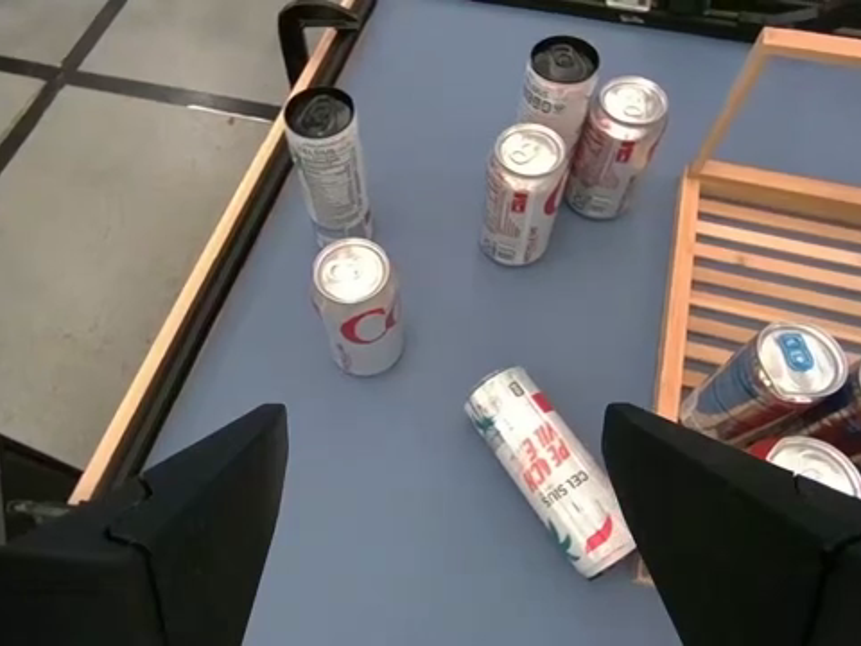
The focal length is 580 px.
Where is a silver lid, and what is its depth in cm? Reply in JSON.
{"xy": [352, 262], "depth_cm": 42.3}
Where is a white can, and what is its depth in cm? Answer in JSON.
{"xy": [323, 142], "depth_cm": 42.6}
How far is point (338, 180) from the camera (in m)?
0.456
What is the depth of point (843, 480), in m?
0.331
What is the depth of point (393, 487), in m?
0.463
